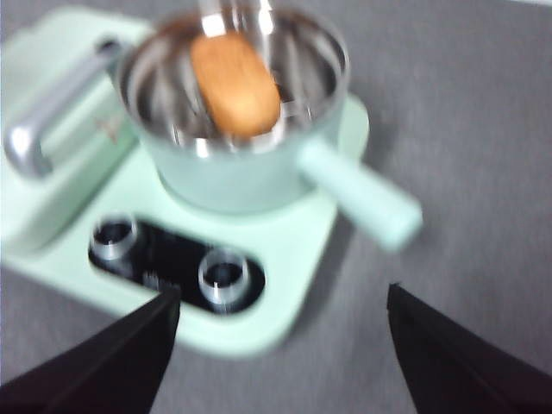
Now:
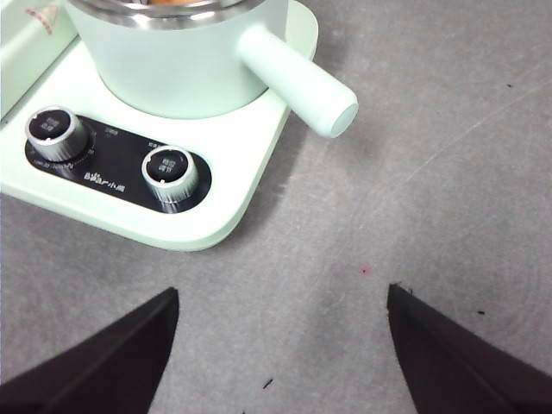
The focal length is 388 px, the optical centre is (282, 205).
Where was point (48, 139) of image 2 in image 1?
[110, 242]
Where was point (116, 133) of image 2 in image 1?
[173, 232]
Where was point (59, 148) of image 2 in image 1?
[119, 250]
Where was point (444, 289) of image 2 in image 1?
hidden
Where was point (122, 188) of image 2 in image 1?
[178, 286]
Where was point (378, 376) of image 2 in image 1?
out of view
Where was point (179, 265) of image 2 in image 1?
[230, 364]
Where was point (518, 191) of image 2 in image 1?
out of view
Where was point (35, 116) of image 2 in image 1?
[99, 219]
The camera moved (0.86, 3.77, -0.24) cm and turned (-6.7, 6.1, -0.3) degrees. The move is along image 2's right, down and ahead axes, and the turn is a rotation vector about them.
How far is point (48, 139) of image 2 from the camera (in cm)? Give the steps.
Match in image 1: (110, 242)
Lens distortion: small
Corrected for the turn = (110, 242) rotated by (6.7, -6.1, 0.3) degrees = (59, 196)
Shift in y = 196 − 139 = 57 px
Pixels from centre = 196 − 205 = -9 px
Depth = (focal length × move down − pixels from centre × move ahead) ÷ shift = (388 × 3.77 − (-9) × (-0.24)) ÷ 57 = (1462.76 − 2.16) ÷ 57 = 1460.6 ÷ 57 = 25.6 cm
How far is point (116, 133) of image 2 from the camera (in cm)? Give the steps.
Match in image 1: (173, 232)
Lens distortion: small
Corrected for the turn = (173, 232) rotated by (6.7, -6.1, 0.3) degrees = (127, 186)
Shift in y = 186 − 133 = 53 px
Pixels from centre = 186 − 205 = -19 px
Depth = (focal length × move down − pixels from centre × move ahead) ÷ shift = (388 × 3.77 − (-19) × (-0.24)) ÷ 53 = (1462.76 − 4.56) ÷ 53 = 1458.2 ÷ 53 = 27.5 cm
